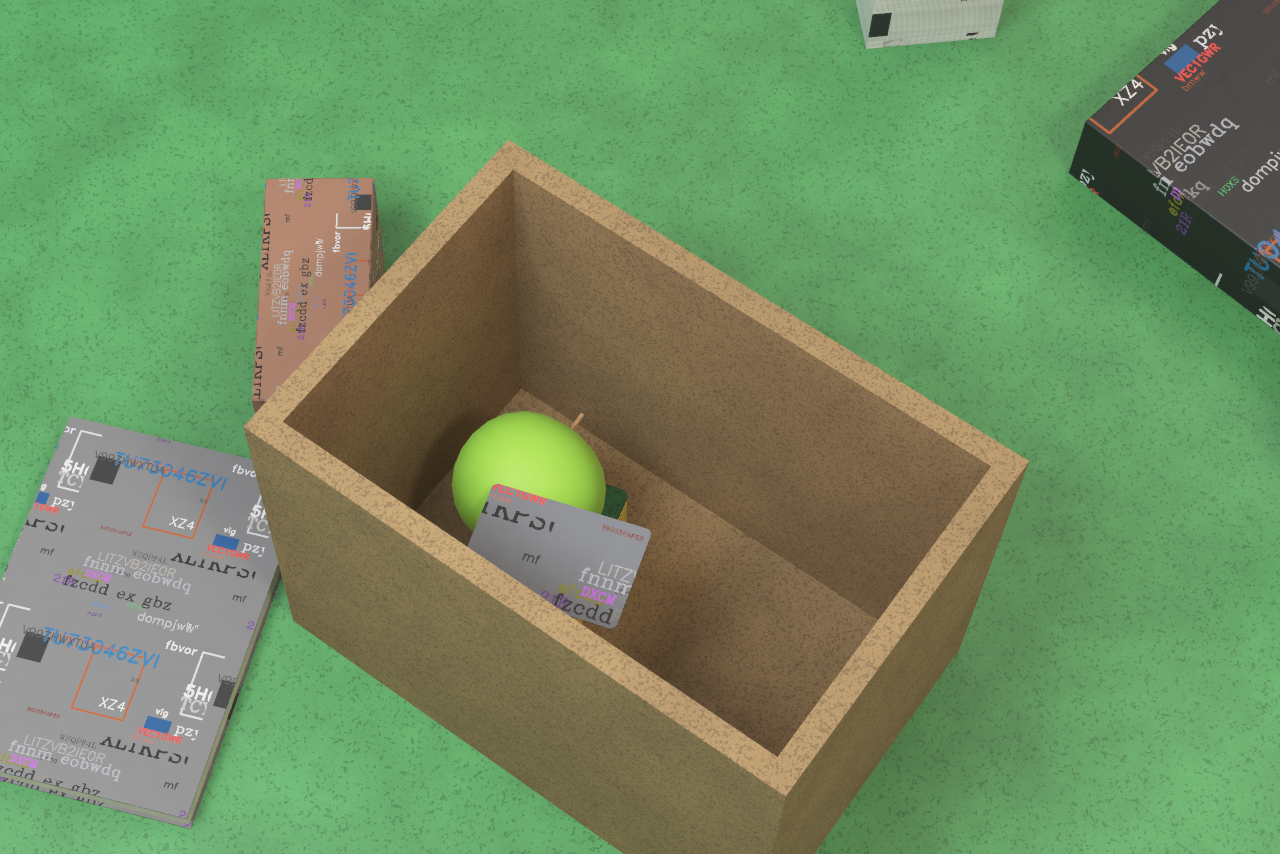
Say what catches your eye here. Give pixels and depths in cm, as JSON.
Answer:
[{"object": "book", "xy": [131, 620], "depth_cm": 124.5}]

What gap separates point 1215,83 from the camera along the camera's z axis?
1387mm

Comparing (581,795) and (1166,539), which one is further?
(1166,539)

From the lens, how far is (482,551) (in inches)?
45.82

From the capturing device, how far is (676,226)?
54.83 inches

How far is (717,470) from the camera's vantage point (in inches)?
49.41

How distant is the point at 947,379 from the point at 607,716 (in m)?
0.380

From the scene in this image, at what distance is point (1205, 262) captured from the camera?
54.12 inches

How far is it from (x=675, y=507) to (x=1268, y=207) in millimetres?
385

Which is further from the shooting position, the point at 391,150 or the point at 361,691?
the point at 391,150

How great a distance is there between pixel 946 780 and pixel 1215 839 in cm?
14.2

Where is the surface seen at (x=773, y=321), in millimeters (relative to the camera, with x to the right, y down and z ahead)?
(63, -50, 1106)

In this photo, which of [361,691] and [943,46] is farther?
[943,46]

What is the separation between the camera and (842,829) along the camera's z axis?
121.7cm

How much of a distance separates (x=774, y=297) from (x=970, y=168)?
15.3 cm

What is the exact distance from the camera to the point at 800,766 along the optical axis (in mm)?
1000

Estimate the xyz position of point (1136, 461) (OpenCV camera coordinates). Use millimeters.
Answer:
(281, 20, 1325)

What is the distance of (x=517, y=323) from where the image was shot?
126.9cm
